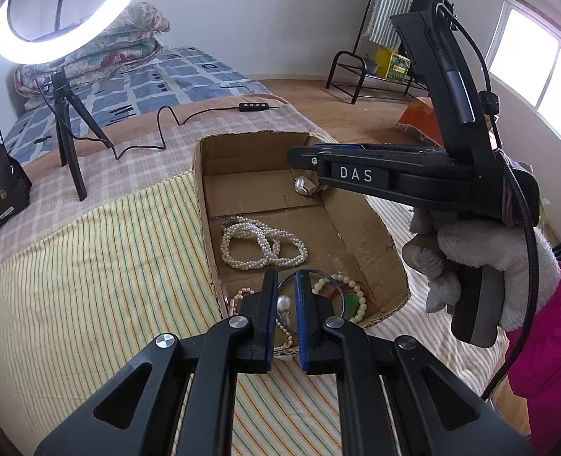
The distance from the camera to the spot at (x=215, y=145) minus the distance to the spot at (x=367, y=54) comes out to -115 centimeters.
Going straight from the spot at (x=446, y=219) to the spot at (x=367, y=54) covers 202 centimeters.
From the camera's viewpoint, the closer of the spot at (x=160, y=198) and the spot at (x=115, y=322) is the spot at (x=115, y=322).
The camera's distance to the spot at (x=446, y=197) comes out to 8 centimeters.
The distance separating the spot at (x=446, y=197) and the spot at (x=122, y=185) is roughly 37 centimeters.
